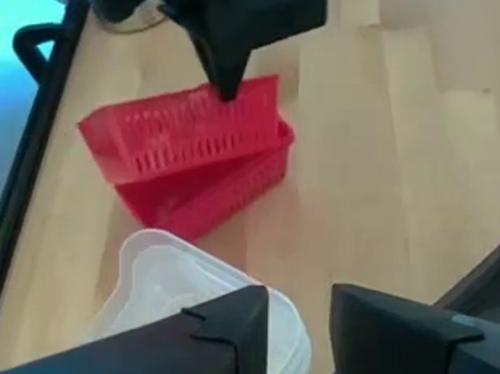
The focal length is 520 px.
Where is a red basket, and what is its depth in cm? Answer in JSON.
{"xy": [170, 132], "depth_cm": 42.9}
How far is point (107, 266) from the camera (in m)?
0.493
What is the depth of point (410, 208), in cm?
46.2
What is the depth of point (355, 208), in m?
0.474
